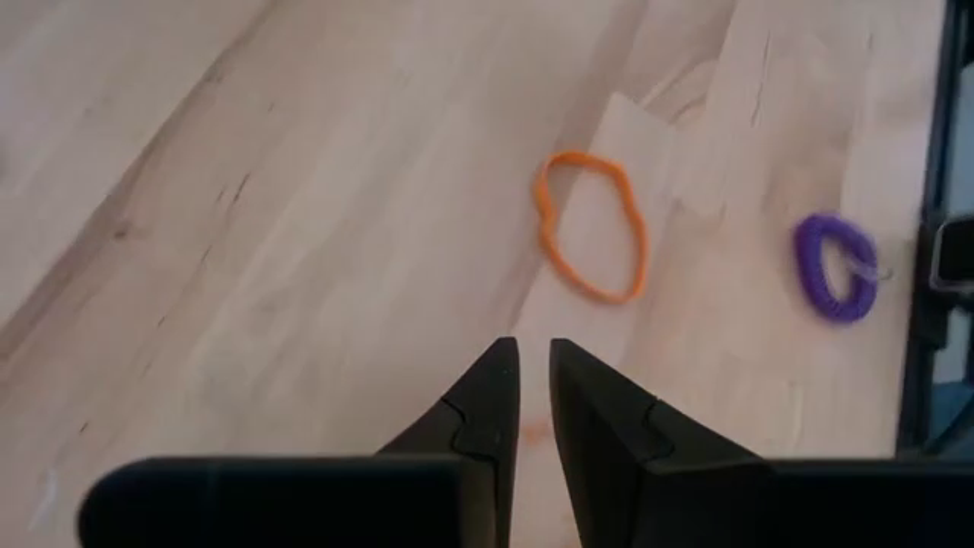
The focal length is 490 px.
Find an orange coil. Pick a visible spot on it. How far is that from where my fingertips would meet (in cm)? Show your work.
Where the fingertips would meet: pixel (536, 364), depth: about 11.0 cm
Orange coil: pixel (576, 159), depth: about 20.9 cm
Ahead = object depth - fingertip depth = 20.9 - 11.0 = 9.9 cm
Right of the fingertips: about 2.6 cm
Down from the fingertips: about -7.0 cm
Distance = sqrt(ahead^2 + right^2 + down^2) = sqrt(9.9^2 + 2.6^2 + (-7.0)^2) = 12.4 cm
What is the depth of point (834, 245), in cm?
24.6
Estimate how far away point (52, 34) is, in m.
0.159
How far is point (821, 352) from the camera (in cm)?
23.0
